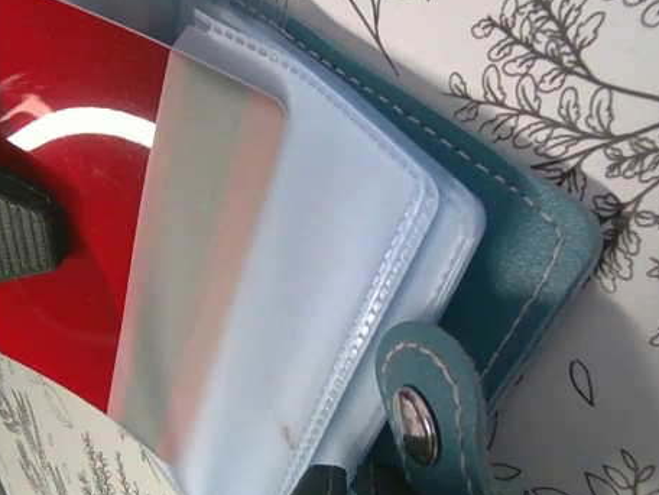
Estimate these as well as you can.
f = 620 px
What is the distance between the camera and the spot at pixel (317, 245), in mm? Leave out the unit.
87

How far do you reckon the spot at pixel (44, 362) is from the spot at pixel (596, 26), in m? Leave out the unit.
0.127

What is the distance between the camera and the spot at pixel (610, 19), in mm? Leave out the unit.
67

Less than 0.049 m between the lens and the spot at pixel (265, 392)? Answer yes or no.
No.

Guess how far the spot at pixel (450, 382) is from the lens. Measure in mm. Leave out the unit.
71

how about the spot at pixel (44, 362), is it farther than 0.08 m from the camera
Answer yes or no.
Yes.

